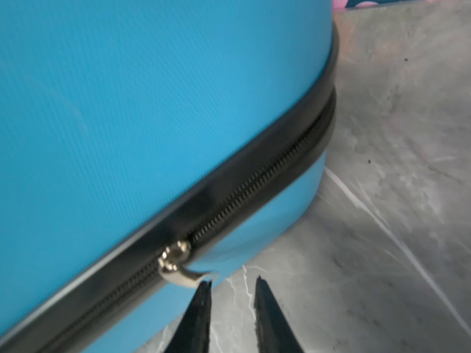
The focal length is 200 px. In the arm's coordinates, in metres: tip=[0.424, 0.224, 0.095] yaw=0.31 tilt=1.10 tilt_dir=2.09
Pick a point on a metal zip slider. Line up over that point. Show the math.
Metal zip slider: pixel (176, 255)
Going straight down, the gripper lands at: (268, 300)
Offset right in the image ≈ -0.015 m
Offset up in the image ≈ 0.011 m
Image right, in the arm's axes = (cos(yaw), sin(yaw)) = (cos(0.31), sin(0.31)) = (0.952, 0.305)
Image up, in the arm's axes = (-sin(yaw), cos(yaw)) = (-0.305, 0.952)
Move = offset right · image right + offset up · image up = -0.015 · (0.952, 0.305) + 0.011 · (-0.305, 0.952) = (-0.018, 0.006) m
Target = tip + move = (0.424, 0.224) + (-0.018, 0.006) = (0.406, 0.230) m
Length of the move = √((-0.018)² + 0.006²) = 0.019 m
Lined up before moving (within 0.02 m)? 0.019 < 0.02, so yes
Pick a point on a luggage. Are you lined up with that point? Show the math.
Luggage: pixel (130, 127)
Going straight down, the gripper lands at: (268, 300)
Offset right in the image ≈ 0.001 m
Offset up in the image ≈ 0.031 m
Image right, in the arm's axes = (cos(yaw), sin(yaw)) = (cos(0.31), sin(0.31)) = (0.952, 0.305)
Image up, in the arm's axes = (-sin(yaw), cos(yaw)) = (-0.305, 0.952)
Move = offset right · image right + offset up · image up = 0.001 · (0.952, 0.305) + 0.031 · (-0.305, 0.952) = (-0.009, 0.030) m
Target = tip + move = (0.424, 0.224) + (-0.009, 0.030) = (0.415, 0.254) m
Length of the move = √((-0.009)² + 0.030²) = 0.031 m
Lined up (within 0.02 m)? 0.031 ≥ 0.02, so no
